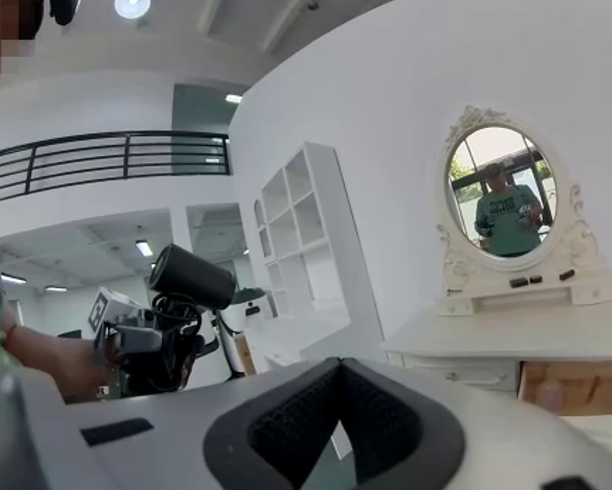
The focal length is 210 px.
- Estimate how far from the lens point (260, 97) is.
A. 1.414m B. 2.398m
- B.
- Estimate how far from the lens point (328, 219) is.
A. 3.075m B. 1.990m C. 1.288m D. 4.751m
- C.
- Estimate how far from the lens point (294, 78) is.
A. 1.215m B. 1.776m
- B.
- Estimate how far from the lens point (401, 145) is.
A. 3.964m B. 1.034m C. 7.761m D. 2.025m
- B.
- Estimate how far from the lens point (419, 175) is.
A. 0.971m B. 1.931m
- A.
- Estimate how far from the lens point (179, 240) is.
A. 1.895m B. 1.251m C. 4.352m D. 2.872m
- D.
